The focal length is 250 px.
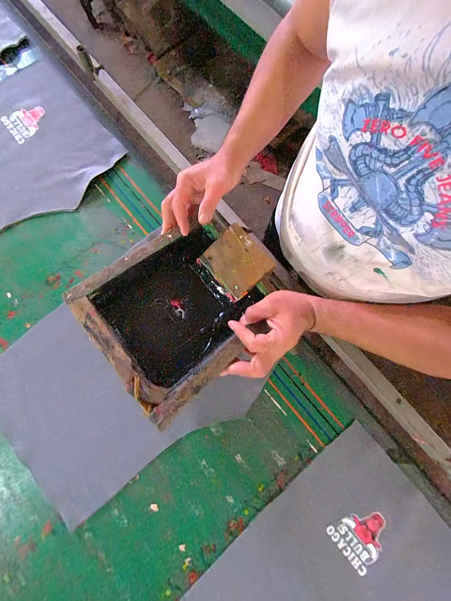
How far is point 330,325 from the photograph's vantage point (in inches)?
15.01

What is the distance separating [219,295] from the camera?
17.28 inches

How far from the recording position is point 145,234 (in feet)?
1.598

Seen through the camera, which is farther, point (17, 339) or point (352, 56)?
point (17, 339)

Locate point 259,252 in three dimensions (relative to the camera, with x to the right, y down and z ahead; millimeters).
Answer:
(57, -88, 402)

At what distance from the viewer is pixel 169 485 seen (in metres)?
0.471

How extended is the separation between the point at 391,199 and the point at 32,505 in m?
0.693

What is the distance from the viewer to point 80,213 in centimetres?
48.4

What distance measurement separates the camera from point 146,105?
1.427 meters

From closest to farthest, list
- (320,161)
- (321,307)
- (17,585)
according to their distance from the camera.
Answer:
(320,161), (321,307), (17,585)

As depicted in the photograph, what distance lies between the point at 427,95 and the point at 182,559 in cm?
66.8

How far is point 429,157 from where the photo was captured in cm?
19.3

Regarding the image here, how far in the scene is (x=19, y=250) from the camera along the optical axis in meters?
0.481

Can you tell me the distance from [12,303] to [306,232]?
551 mm

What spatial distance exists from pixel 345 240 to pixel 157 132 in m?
0.490

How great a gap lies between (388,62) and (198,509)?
62.7cm

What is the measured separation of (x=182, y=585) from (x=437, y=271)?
584 millimetres

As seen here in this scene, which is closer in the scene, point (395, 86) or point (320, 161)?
point (395, 86)

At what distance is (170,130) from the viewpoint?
1478 millimetres

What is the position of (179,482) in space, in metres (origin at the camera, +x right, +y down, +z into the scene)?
(-0.076, 0.294, 0.472)

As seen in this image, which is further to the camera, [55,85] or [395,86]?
[55,85]

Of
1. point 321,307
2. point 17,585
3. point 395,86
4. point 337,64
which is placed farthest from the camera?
point 17,585

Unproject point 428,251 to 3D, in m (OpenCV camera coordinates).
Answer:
(0.202, -0.053, 0.238)
